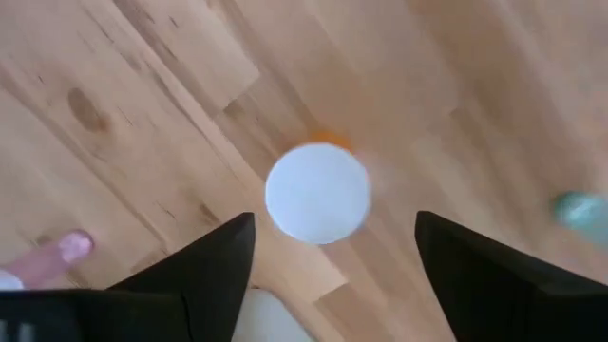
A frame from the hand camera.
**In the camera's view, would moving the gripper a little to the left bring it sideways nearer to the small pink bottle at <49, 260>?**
Yes

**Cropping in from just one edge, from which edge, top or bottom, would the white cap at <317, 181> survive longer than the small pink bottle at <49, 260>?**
Bottom

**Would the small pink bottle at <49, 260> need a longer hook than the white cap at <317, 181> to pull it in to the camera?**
Yes

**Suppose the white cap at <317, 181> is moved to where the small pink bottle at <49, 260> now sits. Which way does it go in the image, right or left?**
Left

